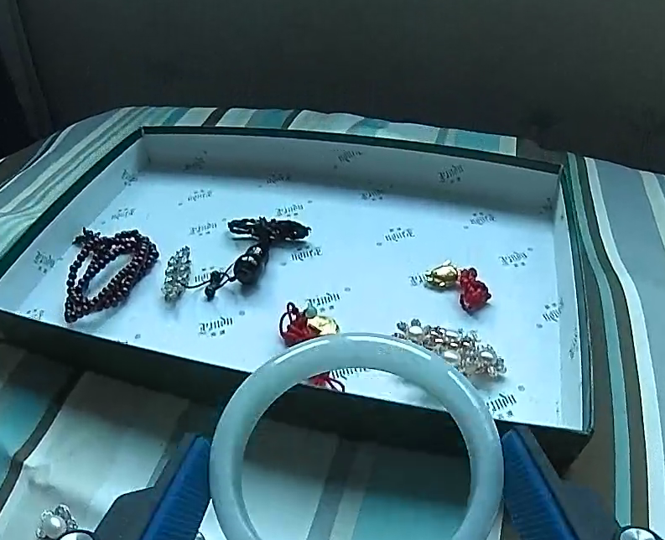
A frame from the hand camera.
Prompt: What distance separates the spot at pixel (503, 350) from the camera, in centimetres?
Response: Roughly 25.2 centimetres.

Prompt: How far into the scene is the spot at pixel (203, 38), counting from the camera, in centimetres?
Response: Roughly 73.3 centimetres.

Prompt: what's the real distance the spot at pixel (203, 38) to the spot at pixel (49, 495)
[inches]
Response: Roughly 28.1 inches.

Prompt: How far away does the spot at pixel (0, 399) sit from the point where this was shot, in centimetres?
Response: Roughly 24.1 centimetres.

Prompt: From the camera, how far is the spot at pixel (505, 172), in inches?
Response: Roughly 13.4 inches.

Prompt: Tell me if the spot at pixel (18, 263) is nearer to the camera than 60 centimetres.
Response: Yes.

